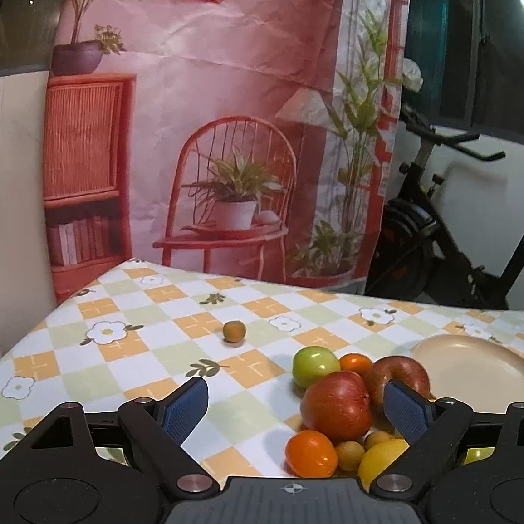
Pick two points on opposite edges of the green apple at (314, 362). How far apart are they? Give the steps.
Actual size ≈ 4.7 cm
Edge pixels: (292, 375), (333, 352)
Size in the image = sqrt((333 - 292)^2 + (375 - 352)^2) = 47 px
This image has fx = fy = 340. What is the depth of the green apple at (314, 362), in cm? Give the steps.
Depth = focal length * actual size / size in the image = 340 * 4.7 / 47 = 34.0 cm
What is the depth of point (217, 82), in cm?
73.3
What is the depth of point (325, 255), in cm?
127.9
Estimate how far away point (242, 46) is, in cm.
71.8
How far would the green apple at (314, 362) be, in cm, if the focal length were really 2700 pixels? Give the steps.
Depth = focal length * actual size / size in the image = 2700 * 4.7 / 47 = 270.0 cm
